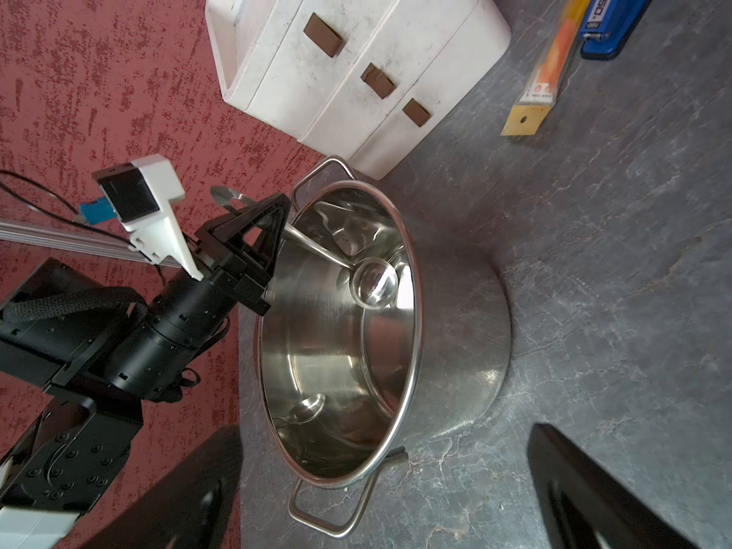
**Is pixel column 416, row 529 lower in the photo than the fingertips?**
yes

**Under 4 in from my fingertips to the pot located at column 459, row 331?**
no

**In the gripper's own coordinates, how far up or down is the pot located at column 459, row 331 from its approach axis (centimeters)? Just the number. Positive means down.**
6.1

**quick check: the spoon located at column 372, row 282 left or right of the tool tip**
left

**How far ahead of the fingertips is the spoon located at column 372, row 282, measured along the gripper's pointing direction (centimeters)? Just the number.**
33.0

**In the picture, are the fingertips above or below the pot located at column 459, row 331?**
below

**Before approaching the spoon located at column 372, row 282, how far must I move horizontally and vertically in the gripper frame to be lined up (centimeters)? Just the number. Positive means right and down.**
[-1.5, 12.7]

